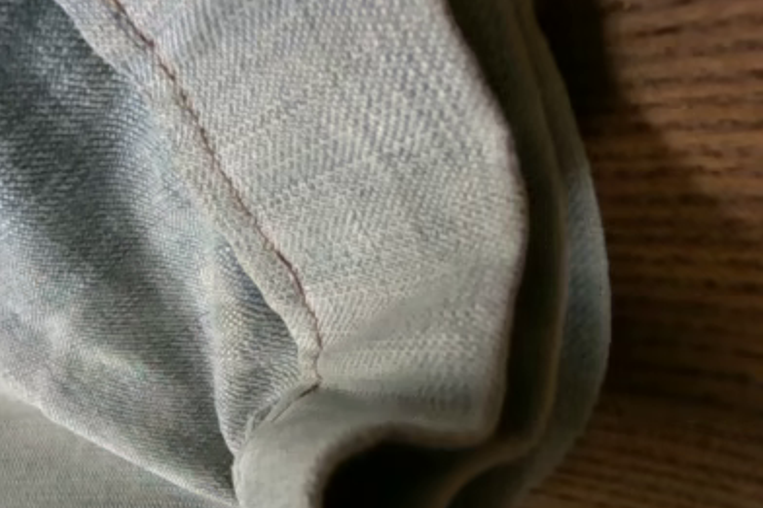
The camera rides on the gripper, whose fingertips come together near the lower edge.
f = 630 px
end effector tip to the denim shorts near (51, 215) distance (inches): 2.6
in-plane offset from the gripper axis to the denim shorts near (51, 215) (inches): left 2.0 / up 1.5
